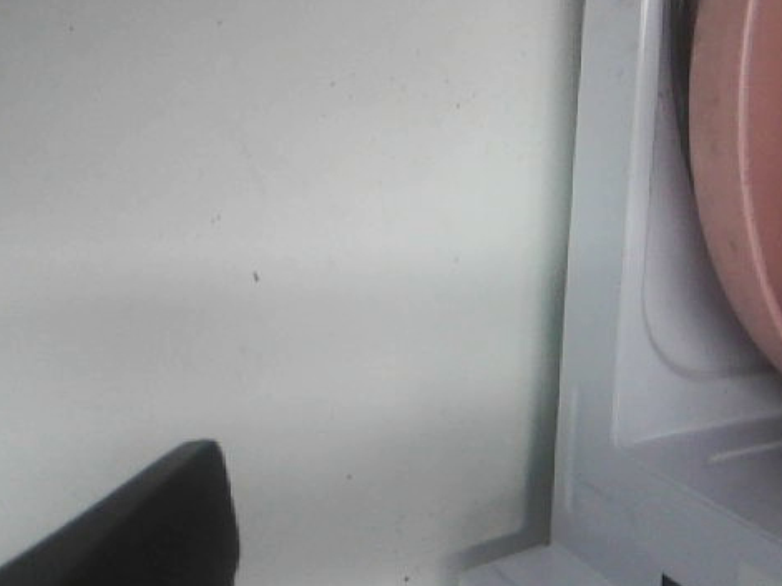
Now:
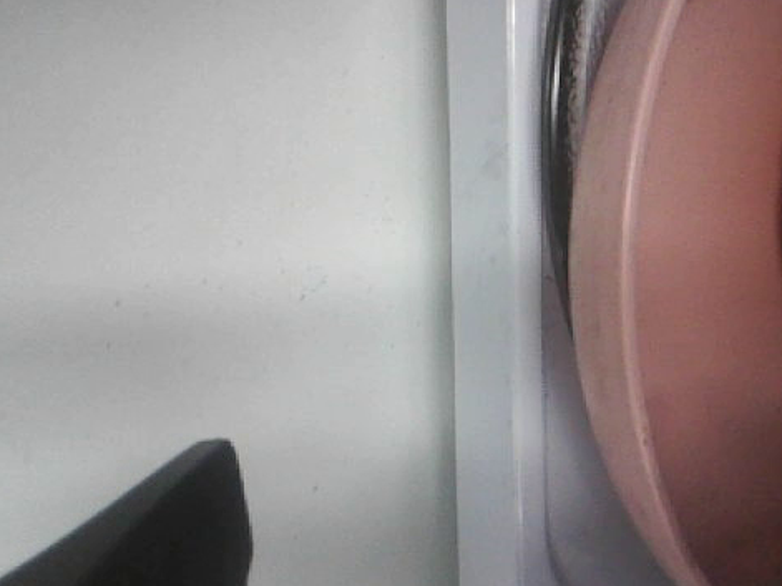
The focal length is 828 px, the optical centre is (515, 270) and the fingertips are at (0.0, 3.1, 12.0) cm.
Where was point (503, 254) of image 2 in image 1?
[630, 68]
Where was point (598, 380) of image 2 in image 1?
[709, 143]
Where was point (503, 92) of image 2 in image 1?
out of view
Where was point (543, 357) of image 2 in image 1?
[654, 155]
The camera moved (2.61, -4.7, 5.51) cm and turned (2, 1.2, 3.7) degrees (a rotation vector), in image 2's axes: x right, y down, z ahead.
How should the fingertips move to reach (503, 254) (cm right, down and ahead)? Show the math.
Match in image 1: (630, 68)
Lens distortion: small
Without the rotation = (630, 68) rotated by (-2, -1.2, -3.7) degrees = (599, 92)
Shift in y = 92 - 254 = -162 px
Pixels from centre = 92 - 270 = -178 px
Depth = (focal length × move down - pixels from centre × move ahead) / shift = (828 × (-4.7) - (-178) × 5.51) / (-162) = (-3891.6 - (-980.78)) / (-162) = -2910.82 / (-162) = 18.0 cm
Right of the camera = (x - centre x) × depth / focal length = (503 - 515) × 18.0 / 828 = -0.3 cm
Down from the camera = (y - centre y) × depth / focal length = (254 - 270) × 18.0 / 828 = -0.3 cm
From the fingertips = (right, down, depth) - fingertips = (-0.3, -0.3, 18.0) - (0.0, 3.1, 12.0) = (-0.3, -3.4, 6.0) cm
Between the fingers? no
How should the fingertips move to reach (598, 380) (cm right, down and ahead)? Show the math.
Match in image 1: (709, 143)
Lens distortion: small
Without the rotation = (709, 143) rotated by (-2, -1.2, -3.7) degrees = (682, 161)
Shift in y = 161 - 380 = -219 px
Pixels from centre = 161 - 270 = -109 px
Depth = (focal length × move down - pixels from centre × move ahead) / shift = (828 × (-4.7) - (-109) × 5.51) / (-219) = (-3891.6 - (-600.59)) / (-219) = -3291.01 / (-219) = 15.0 cm
Right of the camera = (x - centre x) × depth / focal length = (598 - 515) × 15.0 / 828 = 1.5 cm
Down from the camera = (y - centre y) × depth / focal length = (380 - 270) × 15.0 / 828 = 2.0 cm
From the fingertips = (right, down, depth) - fingertips = (1.5, 2.0, 15.0) - (0.0, 3.1, 12.0) = (1.5, -1.1, 3.0) cm
Between the fingers? no
